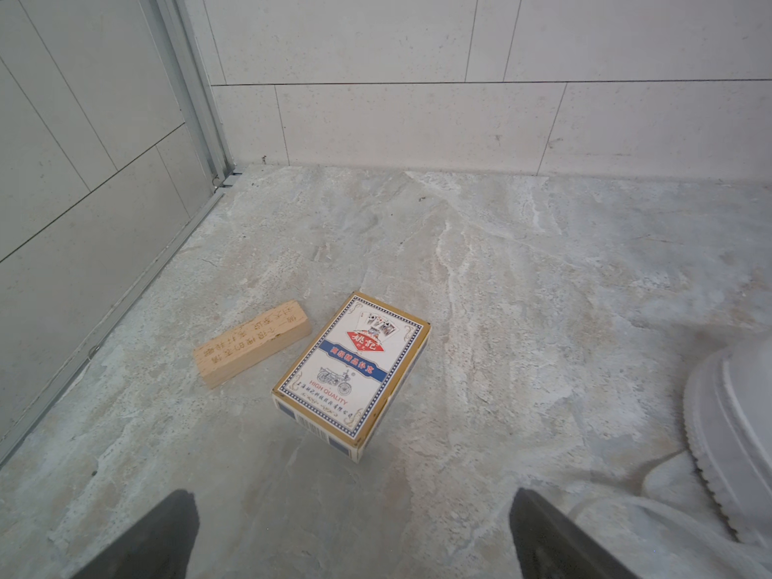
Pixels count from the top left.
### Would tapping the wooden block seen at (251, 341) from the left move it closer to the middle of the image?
yes

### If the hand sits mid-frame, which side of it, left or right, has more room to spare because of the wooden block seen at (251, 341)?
right

